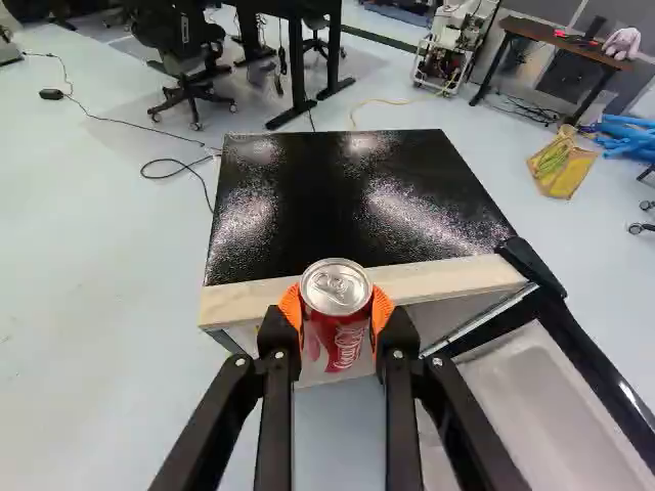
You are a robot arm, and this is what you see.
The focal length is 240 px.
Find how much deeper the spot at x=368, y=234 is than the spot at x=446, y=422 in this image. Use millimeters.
approximately 261 mm
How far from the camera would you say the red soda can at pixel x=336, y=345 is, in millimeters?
approximately 195 mm
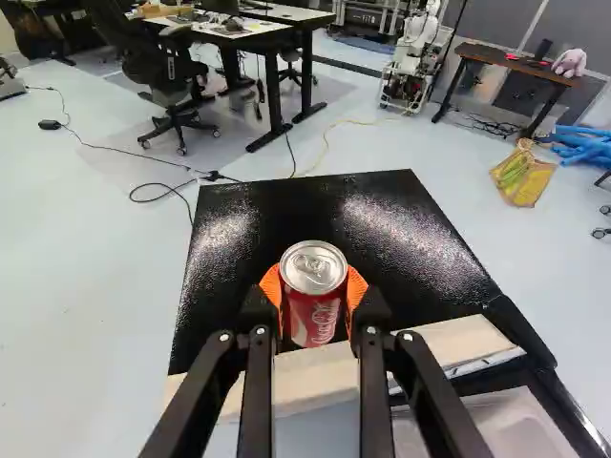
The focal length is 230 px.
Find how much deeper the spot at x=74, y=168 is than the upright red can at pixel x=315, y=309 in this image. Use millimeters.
approximately 1511 mm
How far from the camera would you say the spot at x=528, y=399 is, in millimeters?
approximately 290 mm
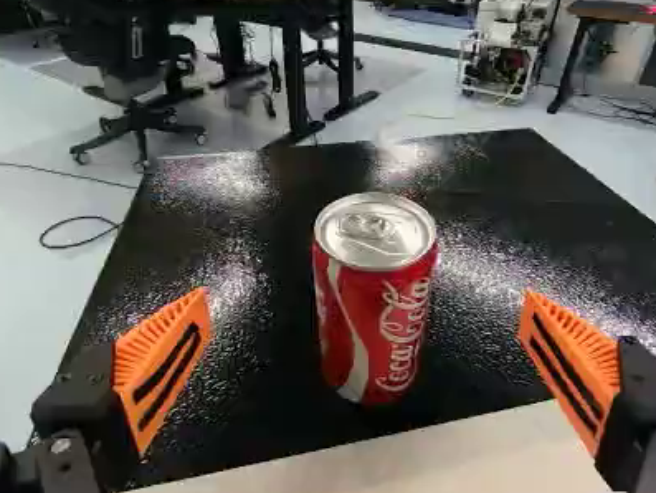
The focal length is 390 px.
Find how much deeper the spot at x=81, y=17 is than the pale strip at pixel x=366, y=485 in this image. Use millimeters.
approximately 1376 mm
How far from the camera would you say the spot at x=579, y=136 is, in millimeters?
approximately 2255 mm
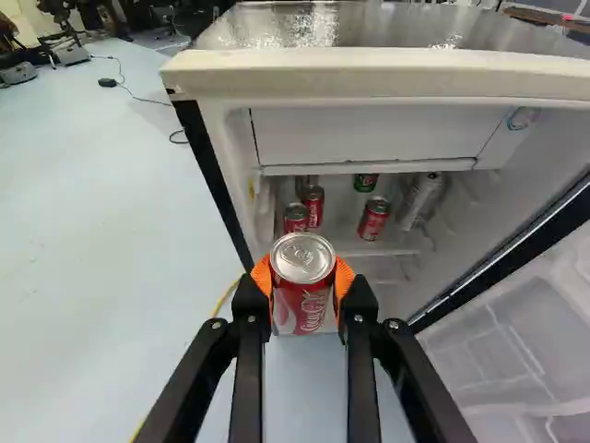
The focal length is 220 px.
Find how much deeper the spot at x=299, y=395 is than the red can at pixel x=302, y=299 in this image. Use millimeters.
approximately 493 mm
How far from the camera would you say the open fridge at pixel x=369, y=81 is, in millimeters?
approximately 169 mm
